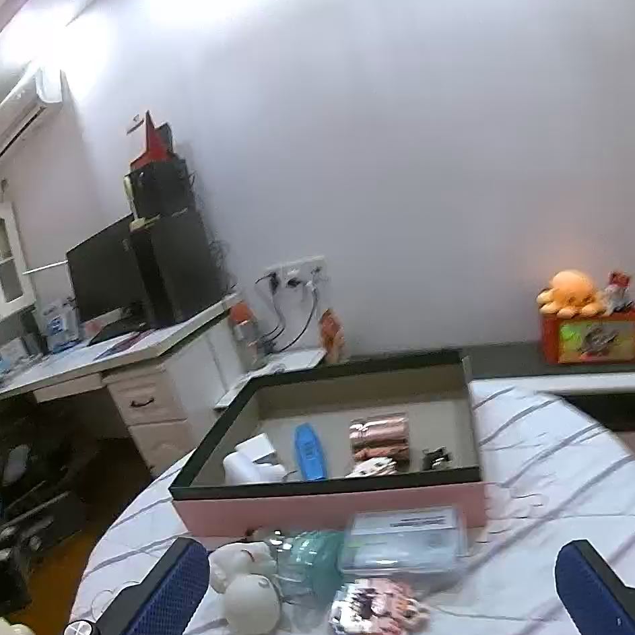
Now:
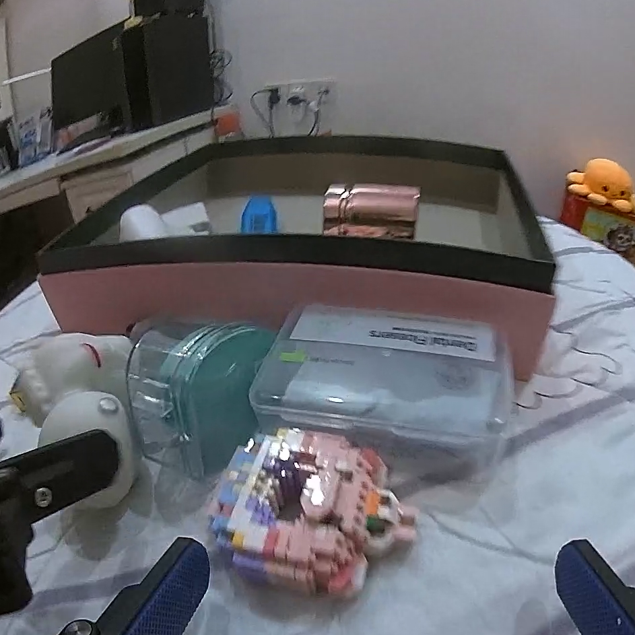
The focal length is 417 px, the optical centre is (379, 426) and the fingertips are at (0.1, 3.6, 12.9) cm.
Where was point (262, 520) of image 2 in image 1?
[357, 620]
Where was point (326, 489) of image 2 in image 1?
[382, 602]
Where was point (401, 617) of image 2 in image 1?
out of view
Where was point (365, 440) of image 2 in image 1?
[398, 578]
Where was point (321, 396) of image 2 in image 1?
[372, 561]
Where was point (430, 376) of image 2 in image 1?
[423, 542]
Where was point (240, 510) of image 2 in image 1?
[345, 618]
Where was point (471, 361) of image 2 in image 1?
[443, 530]
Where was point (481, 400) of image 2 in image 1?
[451, 548]
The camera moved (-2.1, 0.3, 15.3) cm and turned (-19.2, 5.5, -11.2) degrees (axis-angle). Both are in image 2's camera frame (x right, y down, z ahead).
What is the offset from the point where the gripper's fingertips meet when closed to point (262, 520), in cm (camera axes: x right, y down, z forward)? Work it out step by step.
In image 1: (357, 620)
Lens distortion: too large to triangulate
Estimated depth: about 11.3 cm
Right of the camera: about -3.3 cm
Down from the camera: about 2.7 cm
Offset = (right, down, depth) - fingertips = (-3.3, 2.7, 11.3) - (0.1, 3.6, 12.9) = (-3.4, -0.9, -1.6) cm
If I closed now, would that point be between the fingertips? maybe
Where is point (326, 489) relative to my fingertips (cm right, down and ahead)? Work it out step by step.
In image 1: (382, 602)
Lens distortion: too large to triangulate
Estimated depth: about 11.9 cm
Right of the camera = (x - centre x) * depth / focal length = (326 - 379) * 11.9 / 417 = -1.5 cm
Down from the camera = (y - centre y) * depth / focal length = (489 - 426) * 11.9 / 417 = 1.8 cm
Offset = (right, down, depth) - fingertips = (-1.5, 1.8, 11.9) - (0.1, 3.6, 12.9) = (-1.6, -1.8, -1.0) cm
If I closed now, would that point be between the fingertips? no
